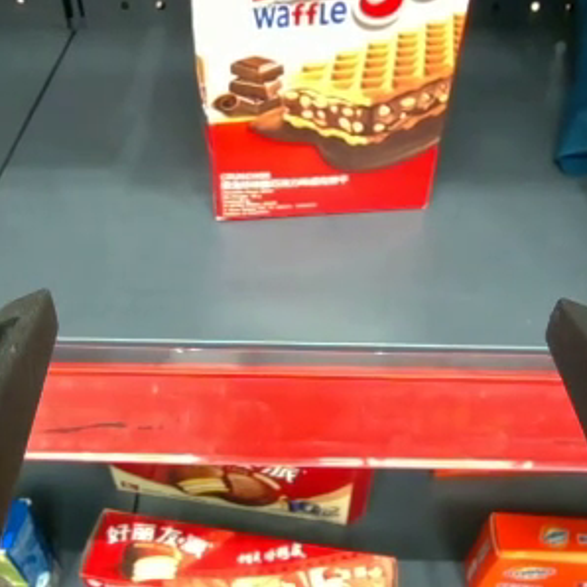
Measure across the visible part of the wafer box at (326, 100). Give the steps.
True size ~ 10.0 cm
Edges: (201, 100), (450, 100)
Size in pixels = 450 - 201 = 249 px
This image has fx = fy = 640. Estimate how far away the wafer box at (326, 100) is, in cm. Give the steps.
Distance from the camera = focal length * true size / size in pixels = 640 * 10.0 / 249 = 25.7 cm
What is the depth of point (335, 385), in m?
0.238
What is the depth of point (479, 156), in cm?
33.0
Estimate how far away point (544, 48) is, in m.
0.411
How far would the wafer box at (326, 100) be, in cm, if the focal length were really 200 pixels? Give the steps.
Distance from the camera = focal length * true size / size in pixels = 200 * 10.0 / 249 = 8.0 cm
